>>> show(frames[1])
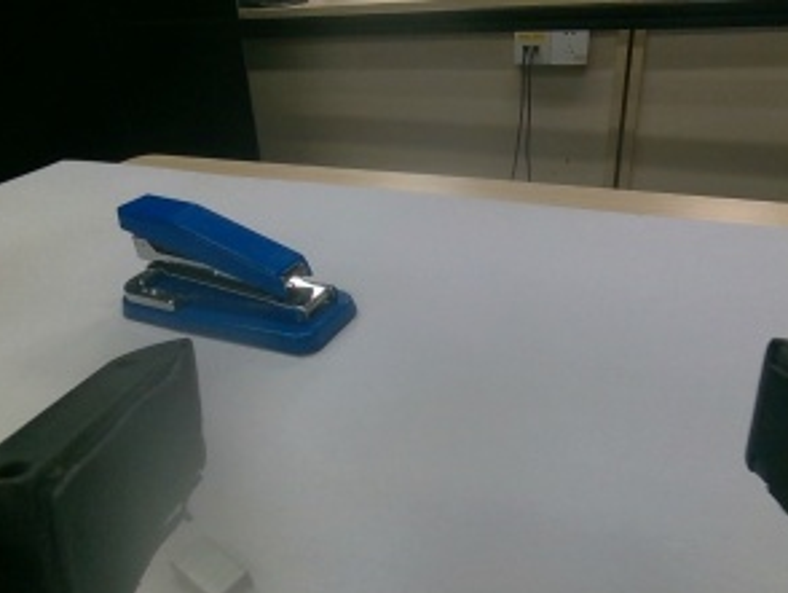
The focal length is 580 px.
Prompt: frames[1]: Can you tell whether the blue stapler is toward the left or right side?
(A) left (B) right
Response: A

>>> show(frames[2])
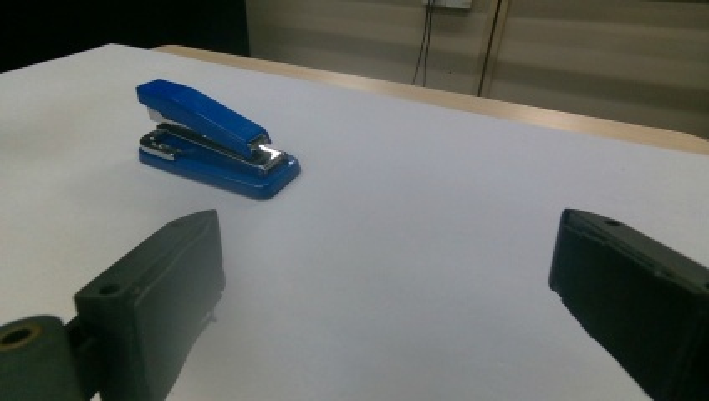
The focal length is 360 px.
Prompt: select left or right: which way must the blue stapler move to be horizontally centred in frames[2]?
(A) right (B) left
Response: A

